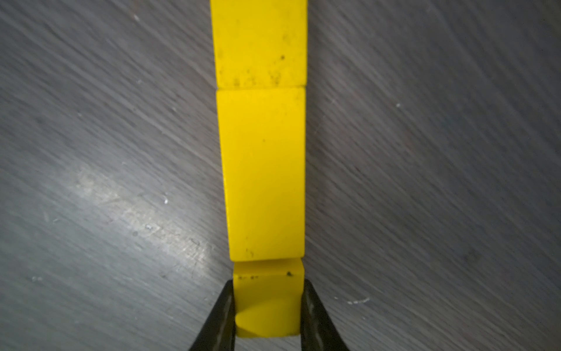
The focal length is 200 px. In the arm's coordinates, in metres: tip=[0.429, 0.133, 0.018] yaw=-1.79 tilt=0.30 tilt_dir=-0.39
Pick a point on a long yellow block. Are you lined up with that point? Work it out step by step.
Long yellow block: at (260, 42)
Spot straight below the gripper: (273, 288)
Error right in the image ≈ -0.006 m
Error up in the image ≈ 0.095 m
Image right, in the arm's axes = (cos(yaw), sin(yaw)) = (cos(-1.79), sin(-1.79)) = (-0.217, -0.976)
Image up, in the arm's axes = (-sin(yaw), cos(yaw)) = (0.976, -0.217)
Move = error right · image right + error up · image up = -0.006 · (-0.217, -0.976) + 0.095 · (0.976, -0.217) = (0.094, -0.015) m
New position = tip + move = (0.429, 0.133) + (0.094, -0.015) = (0.523, 0.118) m
Length of the move = √(0.094² + (-0.015)²) = 0.095 m
Lined up (within 0.02 m)? 0.095 ≥ 0.02, so no
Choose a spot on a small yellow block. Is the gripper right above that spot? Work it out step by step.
Small yellow block: at (266, 292)
Spot straight below the gripper: (273, 288)
Error right in the image ≈ -0.004 m
Error up in the image ≈ 0.009 m (as if seen from straight overhead; perspective puts the point's pixel below the landing spot)
Image right, in the arm's axes = (cos(yaw), sin(yaw)) = (cos(-1.79), sin(-1.79)) = (-0.217, -0.976)
Image up, in the arm's axes = (-sin(yaw), cos(yaw)) = (0.976, -0.217)
Move = error right · image right + error up · image up = -0.004 · (-0.217, -0.976) + 0.009 · (0.976, -0.217) = (0.010, 0.002) m
New position = tip + move = (0.429, 0.133) + (0.010, 0.002) = (0.439, 0.135) m
Length of the move = √(0.010² + 0.002²) = 0.010 m
Lined up (within 0.02 m)? 0.010 < 0.02, so yes
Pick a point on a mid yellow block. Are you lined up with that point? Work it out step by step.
Mid yellow block: at (264, 173)
Spot straight below the gripper: (273, 288)
Error right in the image ≈ -0.005 m
Error up in the image ≈ 0.055 m
Image right, in the arm's axes = (cos(yaw), sin(yaw)) = (cos(-1.79), sin(-1.79)) = (-0.217, -0.976)
Image up, in the arm's axes = (-sin(yaw), cos(yaw)) = (0.976, -0.217)
Move = error right · image right + error up · image up = -0.005 · (-0.217, -0.976) + 0.055 · (0.976, -0.217) = (0.055, -0.007) m
New position = tip + move = (0.429, 0.133) + (0.055, -0.007) = (0.484, 0.126) m
Length of the move = √(0.055² + (-0.007)²) = 0.055 m
Lined up (within 0.02 m)? 0.055 ≥ 0.02, so no
